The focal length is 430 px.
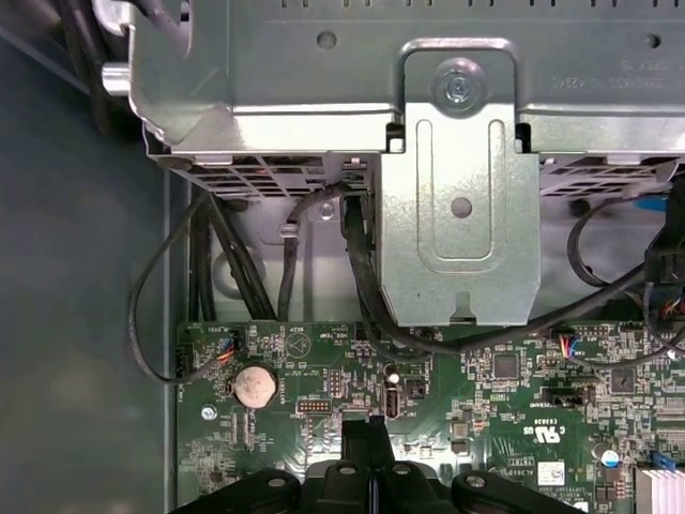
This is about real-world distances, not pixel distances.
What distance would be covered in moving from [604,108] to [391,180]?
0.226 ft

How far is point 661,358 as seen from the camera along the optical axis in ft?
0.682

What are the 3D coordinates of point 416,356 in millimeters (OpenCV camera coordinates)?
(38, 46, 209)

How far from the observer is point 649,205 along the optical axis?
19.8cm

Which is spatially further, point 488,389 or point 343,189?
point 488,389

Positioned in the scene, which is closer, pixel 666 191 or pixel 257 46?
pixel 257 46

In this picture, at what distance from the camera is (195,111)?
0.323 ft

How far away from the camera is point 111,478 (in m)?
0.156

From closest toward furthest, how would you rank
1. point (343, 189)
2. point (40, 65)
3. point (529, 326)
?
point (40, 65), point (343, 189), point (529, 326)

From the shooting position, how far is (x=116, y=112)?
135 mm

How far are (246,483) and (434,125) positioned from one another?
111 millimetres

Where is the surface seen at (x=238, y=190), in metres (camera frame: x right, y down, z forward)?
(-0.047, -0.033, 0.194)

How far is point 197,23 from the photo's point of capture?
101mm

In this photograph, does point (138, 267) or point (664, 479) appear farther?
point (664, 479)

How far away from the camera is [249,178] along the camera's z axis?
6.74 inches

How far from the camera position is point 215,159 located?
13.4cm

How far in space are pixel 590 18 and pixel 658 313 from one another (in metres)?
0.148

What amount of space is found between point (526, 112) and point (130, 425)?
7.28 inches

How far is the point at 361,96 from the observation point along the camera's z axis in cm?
13.0

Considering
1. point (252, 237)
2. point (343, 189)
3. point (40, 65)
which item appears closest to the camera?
point (40, 65)

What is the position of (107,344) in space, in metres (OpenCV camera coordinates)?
(-0.085, 0.030, 0.154)

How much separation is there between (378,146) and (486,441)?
0.518 feet

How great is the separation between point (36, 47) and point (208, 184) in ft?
0.242
